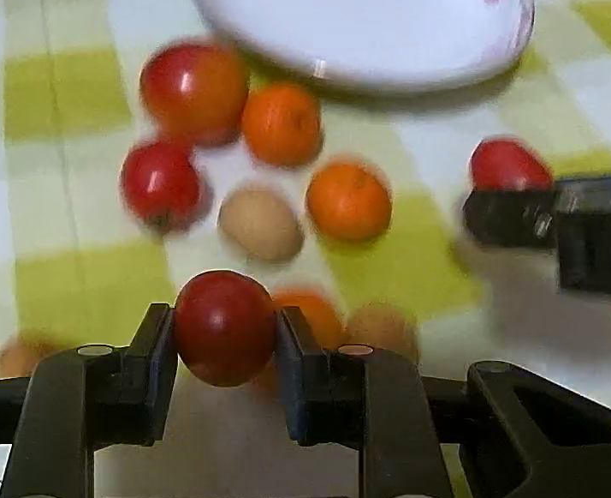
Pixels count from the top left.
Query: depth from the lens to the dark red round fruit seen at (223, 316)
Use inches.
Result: 5.7 in
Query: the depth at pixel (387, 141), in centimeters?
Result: 27.9 cm
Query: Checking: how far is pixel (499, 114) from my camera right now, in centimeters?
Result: 30.0 cm
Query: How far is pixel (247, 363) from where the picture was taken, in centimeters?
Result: 15.0 cm
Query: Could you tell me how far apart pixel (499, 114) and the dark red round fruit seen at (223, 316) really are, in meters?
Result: 0.208 m
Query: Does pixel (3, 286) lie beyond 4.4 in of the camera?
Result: Yes
